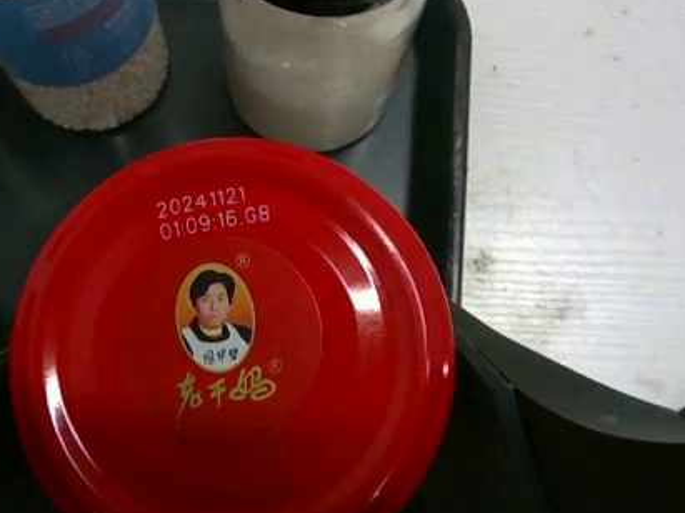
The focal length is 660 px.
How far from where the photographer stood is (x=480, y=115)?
0.852 ft

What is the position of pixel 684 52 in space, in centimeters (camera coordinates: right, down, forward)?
(13.8, -8.3, 27.6)

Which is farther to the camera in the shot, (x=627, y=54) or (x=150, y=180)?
(x=627, y=54)

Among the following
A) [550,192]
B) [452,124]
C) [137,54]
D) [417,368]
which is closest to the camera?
[417,368]

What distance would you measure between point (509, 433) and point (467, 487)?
2.3 centimetres

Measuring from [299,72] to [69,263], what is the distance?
11.7 cm

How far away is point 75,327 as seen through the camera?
0.09 meters

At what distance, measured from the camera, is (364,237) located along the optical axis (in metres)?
0.10

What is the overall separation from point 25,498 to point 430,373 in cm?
6.7

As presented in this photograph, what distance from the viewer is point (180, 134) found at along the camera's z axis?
9.59 inches

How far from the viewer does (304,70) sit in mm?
190

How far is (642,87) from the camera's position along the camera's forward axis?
270 mm

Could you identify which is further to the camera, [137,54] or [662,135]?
[662,135]

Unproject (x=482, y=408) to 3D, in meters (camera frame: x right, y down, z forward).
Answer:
(0.019, 0.021, 0.095)

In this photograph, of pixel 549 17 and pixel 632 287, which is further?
pixel 549 17

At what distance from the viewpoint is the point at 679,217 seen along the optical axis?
259 millimetres

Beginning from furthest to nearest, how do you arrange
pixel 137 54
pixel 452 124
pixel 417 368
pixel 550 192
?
1. pixel 550 192
2. pixel 452 124
3. pixel 137 54
4. pixel 417 368

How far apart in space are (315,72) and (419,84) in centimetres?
7.8

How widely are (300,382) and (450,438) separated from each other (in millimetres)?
34

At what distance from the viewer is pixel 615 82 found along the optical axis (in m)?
0.27

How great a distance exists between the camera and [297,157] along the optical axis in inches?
3.90

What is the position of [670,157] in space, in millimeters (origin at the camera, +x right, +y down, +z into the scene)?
(126, -39, 264)

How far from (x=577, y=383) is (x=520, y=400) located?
1.1 centimetres
